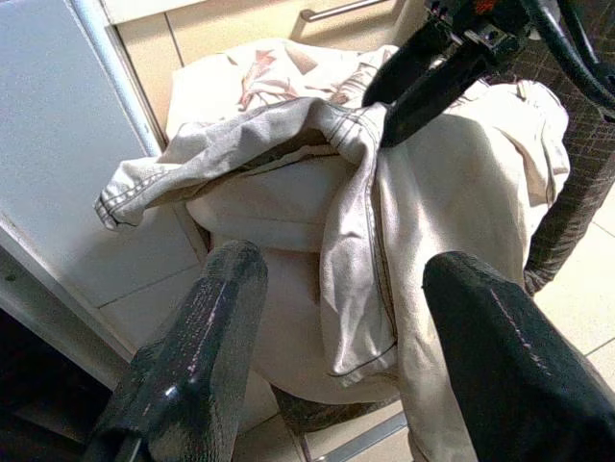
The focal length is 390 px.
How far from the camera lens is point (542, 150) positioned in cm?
34.8

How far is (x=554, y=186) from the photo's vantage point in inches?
14.14

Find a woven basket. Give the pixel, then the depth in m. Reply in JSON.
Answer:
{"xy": [566, 221], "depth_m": 0.481}

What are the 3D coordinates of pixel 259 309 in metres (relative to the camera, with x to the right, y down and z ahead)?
(-0.013, 0.019, 0.099)

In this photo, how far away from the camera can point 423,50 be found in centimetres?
24.8

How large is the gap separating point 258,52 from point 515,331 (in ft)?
1.62

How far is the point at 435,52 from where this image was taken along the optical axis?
9.67 inches

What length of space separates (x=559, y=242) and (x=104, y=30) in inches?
21.31

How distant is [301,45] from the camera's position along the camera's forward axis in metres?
0.53

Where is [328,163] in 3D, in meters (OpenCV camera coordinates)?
(0.011, -0.045, 0.247)

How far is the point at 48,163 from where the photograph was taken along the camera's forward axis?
0.969 ft

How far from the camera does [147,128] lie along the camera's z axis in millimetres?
323

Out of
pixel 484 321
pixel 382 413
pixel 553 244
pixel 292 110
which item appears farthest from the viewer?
pixel 382 413

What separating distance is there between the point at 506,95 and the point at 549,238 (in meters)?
0.23

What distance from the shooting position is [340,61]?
51.0 centimetres

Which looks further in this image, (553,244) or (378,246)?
(553,244)

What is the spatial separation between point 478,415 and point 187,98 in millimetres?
394

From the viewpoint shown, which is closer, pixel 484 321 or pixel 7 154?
pixel 484 321
